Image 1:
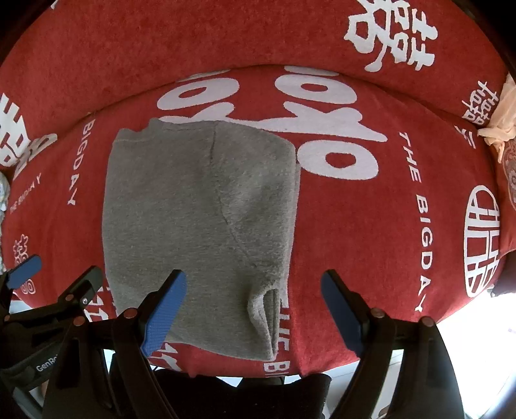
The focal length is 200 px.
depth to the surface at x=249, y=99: 27.3 centimeters
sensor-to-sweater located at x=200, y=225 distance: 19.9 centimeters
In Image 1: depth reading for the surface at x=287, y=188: 20.7 centimeters
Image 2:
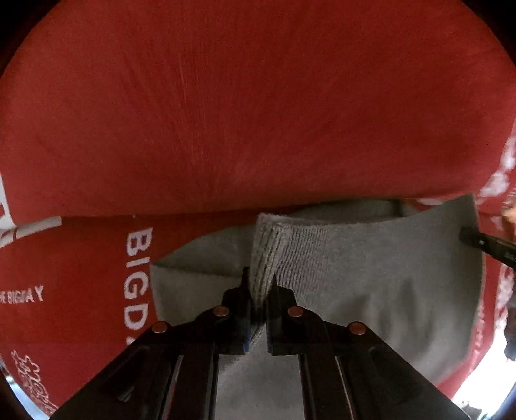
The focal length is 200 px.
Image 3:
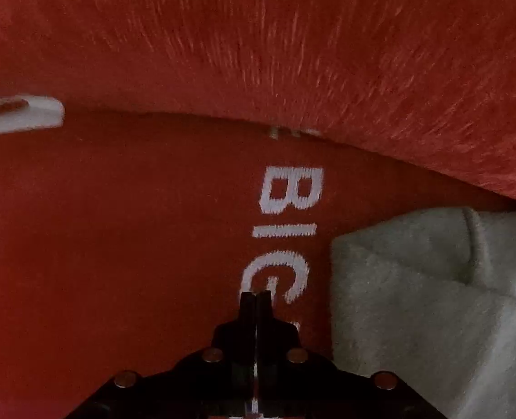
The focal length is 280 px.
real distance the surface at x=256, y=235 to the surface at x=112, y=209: 8.1 centimeters
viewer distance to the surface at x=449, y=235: 13.8 centimeters
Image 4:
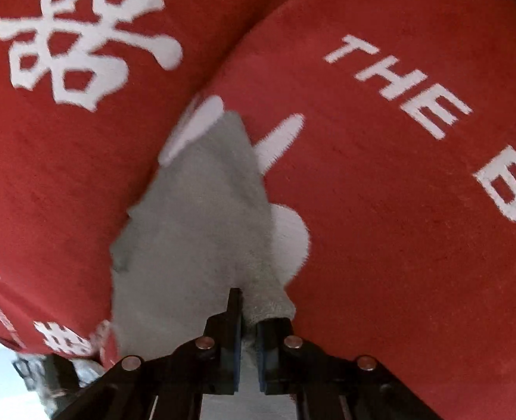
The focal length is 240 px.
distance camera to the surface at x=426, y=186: 9.7 centimeters
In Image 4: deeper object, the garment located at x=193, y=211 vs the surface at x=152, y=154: the surface at x=152, y=154
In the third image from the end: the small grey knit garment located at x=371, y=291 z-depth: 18.6 centimeters
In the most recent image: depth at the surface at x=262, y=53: 18.7 centimeters
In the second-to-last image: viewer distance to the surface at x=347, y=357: 11.9 centimeters
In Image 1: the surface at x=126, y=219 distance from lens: 19.6 centimeters
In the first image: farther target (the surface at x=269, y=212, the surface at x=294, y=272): the surface at x=294, y=272
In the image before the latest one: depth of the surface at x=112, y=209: 14.0 centimeters
